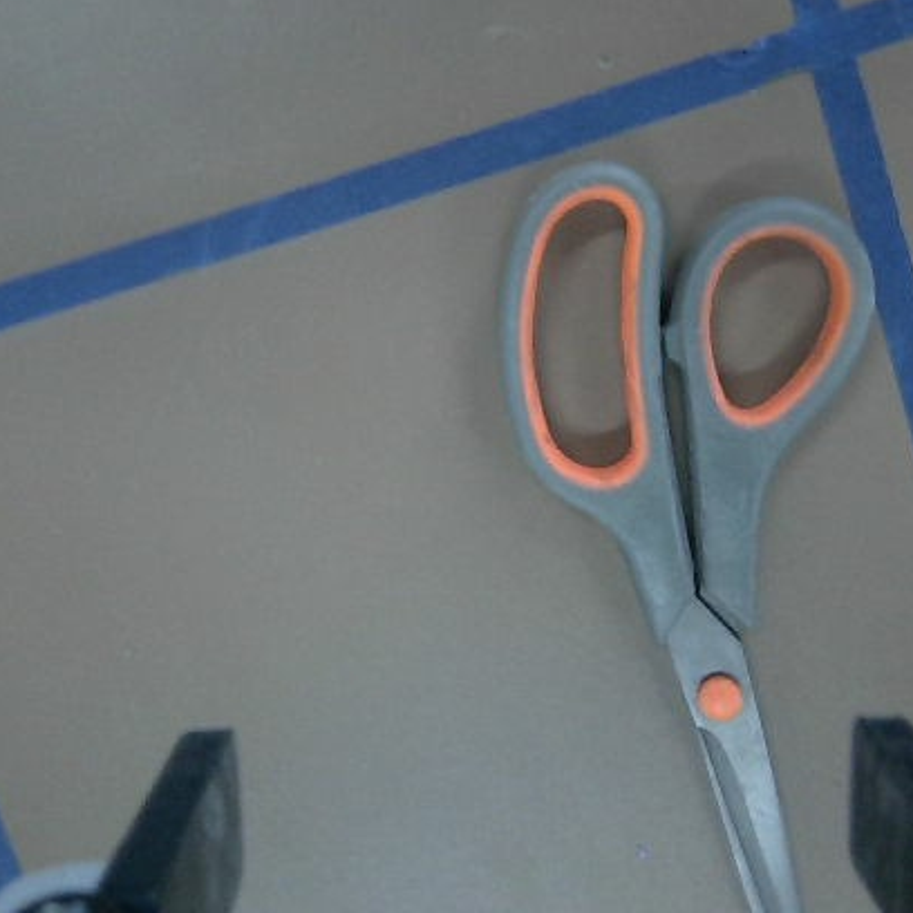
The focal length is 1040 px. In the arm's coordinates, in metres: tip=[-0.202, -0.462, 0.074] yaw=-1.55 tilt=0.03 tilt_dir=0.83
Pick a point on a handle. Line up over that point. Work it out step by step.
Handle: pixel (632, 497)
Where the gripper would land: (523, 600)
Gap right in the image ≈ 0.024 m
Gap up in the image ≈ 0.027 m
Image right, in the arm's axes = (cos(yaw), sin(yaw)) = (cos(-1.55), sin(-1.55)) = (0.021, -1.000)
Image up, in the arm's axes = (-sin(yaw), cos(yaw)) = (1.000, 0.021)
Move = gap right · image right + gap up · image up = 0.024 · (0.021, -1.000) + 0.027 · (1.000, 0.021) = (0.028, -0.023) m
Goal = tip + move = (-0.202, -0.462) + (0.028, -0.023) = (-0.174, -0.485) m
Length of the move = √(0.028² + (-0.023)²) = 0.036 m
Lined up before the move (within 0.02 m)? 0.036 ≥ 0.02, so no
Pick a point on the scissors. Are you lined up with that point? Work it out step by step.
Scissors: pixel (688, 549)
Where the gripper would land: (523, 600)
Gap right in the image ≈ 0.036 m
Gap up in the image ≈ 0.014 m
Image right, in the arm's axes = (cos(yaw), sin(yaw)) = (cos(-1.55), sin(-1.55)) = (0.021, -1.000)
Image up, in the arm's axes = (-sin(yaw), cos(yaw)) = (1.000, 0.021)
Move = gap right · image right + gap up · image up = 0.036 · (0.021, -1.000) + 0.014 · (1.000, 0.021) = (0.015, -0.036) m
Goal = tip + move = (-0.202, -0.462) + (0.015, -0.036) = (-0.187, -0.498) m
Length of the move = √(0.015² + (-0.036)²) = 0.039 m
Lined up (within 0.02 m)? 0.039 ≥ 0.02, so no
